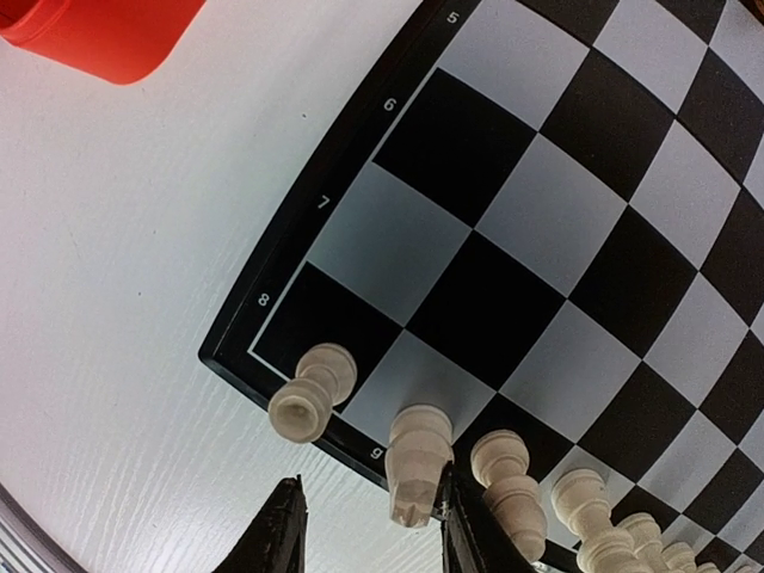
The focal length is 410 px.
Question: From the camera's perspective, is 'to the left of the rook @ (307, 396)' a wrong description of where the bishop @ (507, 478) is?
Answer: yes

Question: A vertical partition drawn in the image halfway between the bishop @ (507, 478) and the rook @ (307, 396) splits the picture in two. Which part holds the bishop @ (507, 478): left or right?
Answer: right

